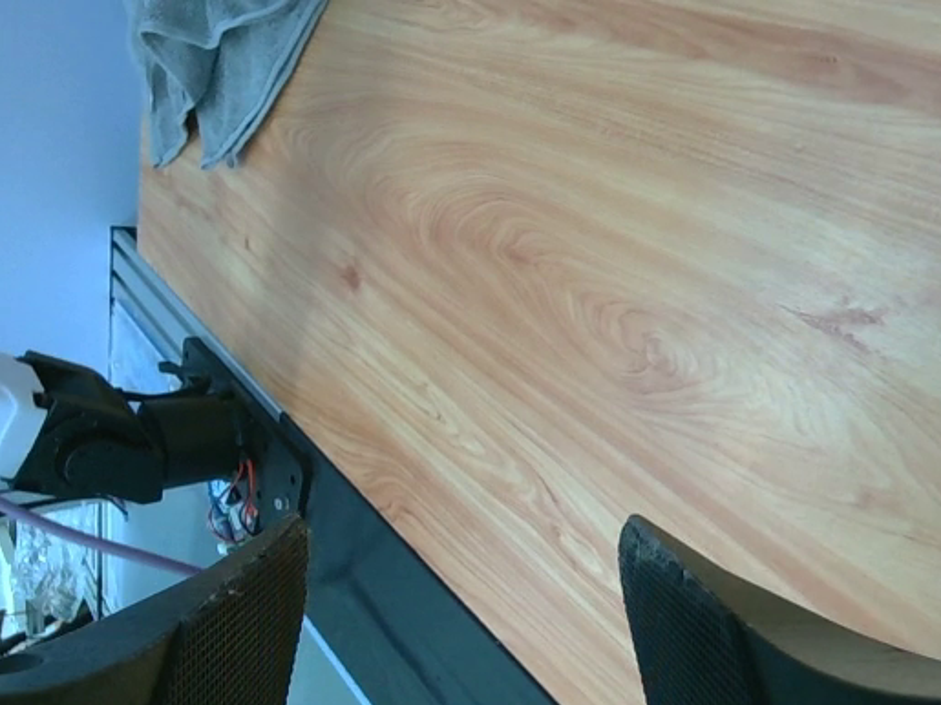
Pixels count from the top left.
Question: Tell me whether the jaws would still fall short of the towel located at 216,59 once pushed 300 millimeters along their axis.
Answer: Yes.

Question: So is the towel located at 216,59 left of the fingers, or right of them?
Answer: left

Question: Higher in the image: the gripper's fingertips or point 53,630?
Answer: The gripper's fingertips.

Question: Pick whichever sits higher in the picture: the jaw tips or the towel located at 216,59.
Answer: The towel located at 216,59.

